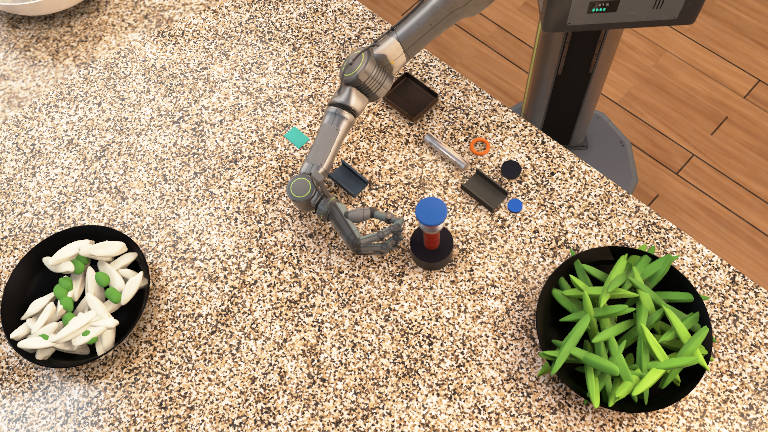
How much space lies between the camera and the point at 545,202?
168.4 cm

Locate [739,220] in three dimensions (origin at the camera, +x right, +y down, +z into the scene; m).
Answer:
(1.346, 0.017, 2.646)

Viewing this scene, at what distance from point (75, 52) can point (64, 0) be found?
0.465 feet

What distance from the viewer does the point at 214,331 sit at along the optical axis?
1.598 metres

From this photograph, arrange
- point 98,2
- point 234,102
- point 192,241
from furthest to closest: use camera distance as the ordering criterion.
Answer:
point 98,2 → point 234,102 → point 192,241

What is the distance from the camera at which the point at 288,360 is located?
155.7cm

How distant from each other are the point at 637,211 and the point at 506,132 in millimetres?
372

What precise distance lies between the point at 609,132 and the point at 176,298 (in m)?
1.670

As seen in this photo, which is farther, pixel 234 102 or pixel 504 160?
pixel 234 102

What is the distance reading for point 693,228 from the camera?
8.677 ft

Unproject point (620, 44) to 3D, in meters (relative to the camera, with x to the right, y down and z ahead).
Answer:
(1.027, -0.744, 3.034)

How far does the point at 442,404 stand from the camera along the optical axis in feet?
4.902

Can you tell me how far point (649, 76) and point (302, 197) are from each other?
195.6cm

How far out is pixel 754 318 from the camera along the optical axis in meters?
1.530

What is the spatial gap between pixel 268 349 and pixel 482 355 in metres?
0.477

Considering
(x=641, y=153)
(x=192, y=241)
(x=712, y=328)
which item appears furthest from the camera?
(x=641, y=153)

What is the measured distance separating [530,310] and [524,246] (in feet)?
0.512

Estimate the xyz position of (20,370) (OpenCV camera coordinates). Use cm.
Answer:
(-82.6, 35.1, 158.8)

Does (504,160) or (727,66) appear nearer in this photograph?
(504,160)

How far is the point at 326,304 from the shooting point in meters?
1.608

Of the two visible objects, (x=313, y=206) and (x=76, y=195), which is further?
(x=76, y=195)

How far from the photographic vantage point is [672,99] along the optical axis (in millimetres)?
2897

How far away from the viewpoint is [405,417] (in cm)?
148.7
